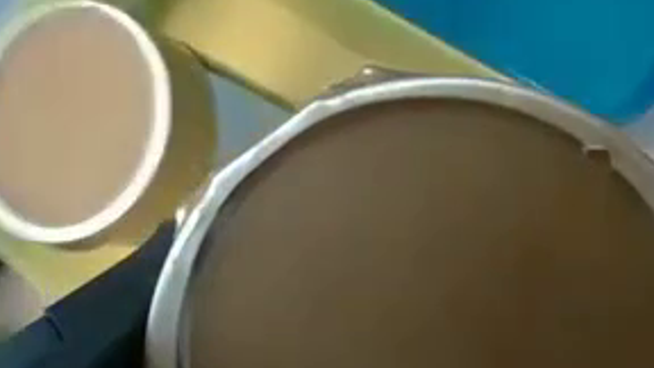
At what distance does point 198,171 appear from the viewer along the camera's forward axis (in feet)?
0.575

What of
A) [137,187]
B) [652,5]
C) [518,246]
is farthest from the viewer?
[652,5]

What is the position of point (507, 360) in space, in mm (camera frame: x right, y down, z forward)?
(18, 17, 73)

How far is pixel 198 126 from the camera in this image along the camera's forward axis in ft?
0.573

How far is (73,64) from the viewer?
0.173 metres

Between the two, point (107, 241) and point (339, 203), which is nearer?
point (339, 203)

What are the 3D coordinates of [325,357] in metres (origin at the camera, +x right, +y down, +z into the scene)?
(0.000, 0.017, 0.074)

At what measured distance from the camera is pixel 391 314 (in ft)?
0.241

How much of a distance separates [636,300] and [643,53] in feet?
0.634

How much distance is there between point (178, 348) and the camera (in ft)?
0.246

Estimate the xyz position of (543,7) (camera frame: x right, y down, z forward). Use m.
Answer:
(0.076, -0.062, 0.253)

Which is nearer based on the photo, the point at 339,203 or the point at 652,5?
the point at 339,203

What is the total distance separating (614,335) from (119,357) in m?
0.048

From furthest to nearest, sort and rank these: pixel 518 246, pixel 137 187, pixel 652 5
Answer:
pixel 652 5, pixel 137 187, pixel 518 246

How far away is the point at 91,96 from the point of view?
17.1cm

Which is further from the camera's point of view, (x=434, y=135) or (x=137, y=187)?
(x=137, y=187)

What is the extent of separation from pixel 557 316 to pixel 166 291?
0.039m

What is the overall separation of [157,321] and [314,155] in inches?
0.91

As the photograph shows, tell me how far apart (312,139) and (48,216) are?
4.53 inches

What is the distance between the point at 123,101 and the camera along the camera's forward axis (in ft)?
0.553

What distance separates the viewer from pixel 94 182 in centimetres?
16.9

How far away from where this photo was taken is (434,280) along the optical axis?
0.241 ft

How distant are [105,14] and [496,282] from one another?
5.09 inches
